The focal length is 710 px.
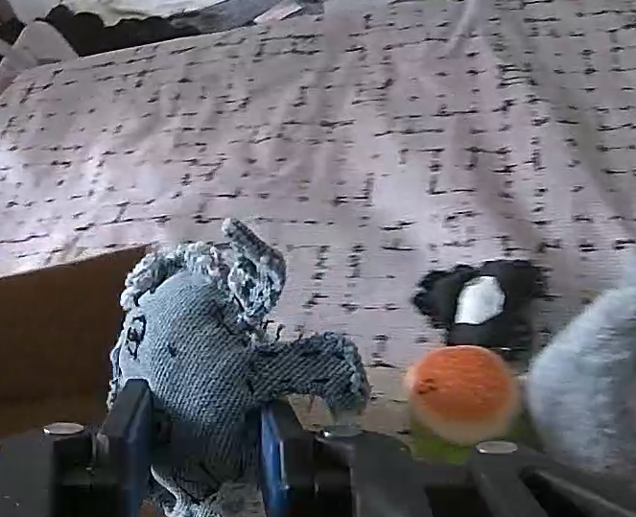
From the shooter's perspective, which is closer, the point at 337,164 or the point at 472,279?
the point at 472,279

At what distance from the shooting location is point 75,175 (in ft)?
1.702

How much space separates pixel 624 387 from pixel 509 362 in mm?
83

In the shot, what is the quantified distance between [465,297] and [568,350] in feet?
0.294

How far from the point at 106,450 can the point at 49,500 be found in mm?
22

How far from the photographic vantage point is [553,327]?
32.5 centimetres

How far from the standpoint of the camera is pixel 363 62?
508 mm

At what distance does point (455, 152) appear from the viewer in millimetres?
422

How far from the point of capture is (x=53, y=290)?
306mm

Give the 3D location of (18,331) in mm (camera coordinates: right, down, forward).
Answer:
(-143, 36, 323)

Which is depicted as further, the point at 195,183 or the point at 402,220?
the point at 195,183

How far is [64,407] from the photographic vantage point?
35.0 cm

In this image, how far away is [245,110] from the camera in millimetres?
507

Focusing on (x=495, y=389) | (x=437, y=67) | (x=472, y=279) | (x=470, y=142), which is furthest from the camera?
(x=437, y=67)

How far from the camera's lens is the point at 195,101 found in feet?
1.730

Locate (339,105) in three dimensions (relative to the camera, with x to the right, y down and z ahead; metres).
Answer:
(0.016, -0.105, 0.486)

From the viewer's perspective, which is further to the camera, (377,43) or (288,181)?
(377,43)

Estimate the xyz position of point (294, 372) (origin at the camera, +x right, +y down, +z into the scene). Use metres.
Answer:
(-0.004, 0.020, 0.127)

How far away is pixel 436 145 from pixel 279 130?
0.113m

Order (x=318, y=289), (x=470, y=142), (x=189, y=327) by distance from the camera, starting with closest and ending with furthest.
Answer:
(x=189, y=327) < (x=318, y=289) < (x=470, y=142)

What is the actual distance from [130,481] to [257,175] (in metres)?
0.368

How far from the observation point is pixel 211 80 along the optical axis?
537 mm

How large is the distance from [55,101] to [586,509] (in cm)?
59.2
